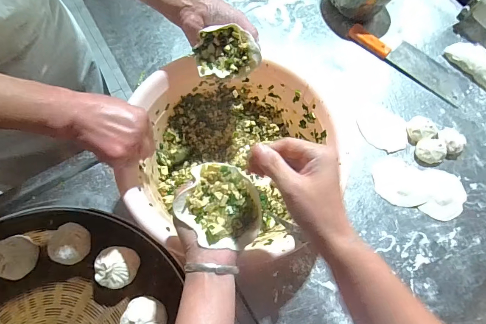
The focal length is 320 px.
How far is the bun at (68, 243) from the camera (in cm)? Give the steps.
Edge pixels: (46, 244), (91, 244)
Physical size across the view ≈ 7.3 cm
Size in the image = 91 − 46 = 45 px
Depth = focal length × physical size ÷ size in the image = 320 × 7.3 ÷ 45 = 51.9 cm
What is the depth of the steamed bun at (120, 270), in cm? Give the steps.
Edge pixels: (93, 264), (140, 264)
Physical size across the view ≈ 7.5 cm
Size in the image = 140 − 93 = 47 px
Depth = focal length × physical size ÷ size in the image = 320 × 7.5 ÷ 47 = 51.1 cm
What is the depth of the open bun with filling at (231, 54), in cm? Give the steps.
Edge pixels: (192, 51), (260, 51)
Physical size across the view ≈ 10.3 cm
Size in the image = 260 − 192 = 68 px
Depth = focal length × physical size ÷ size in the image = 320 × 10.3 ÷ 68 = 48.5 cm
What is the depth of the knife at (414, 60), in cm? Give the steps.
Edge pixels: (353, 25), (464, 95)
Physical size across the view ≈ 28.9 cm
Size in the image = √((464 − 353)² + (95 − 25)²) = 131 px
Depth = focal length × physical size ÷ size in the image = 320 × 28.9 ÷ 131 = 70.6 cm
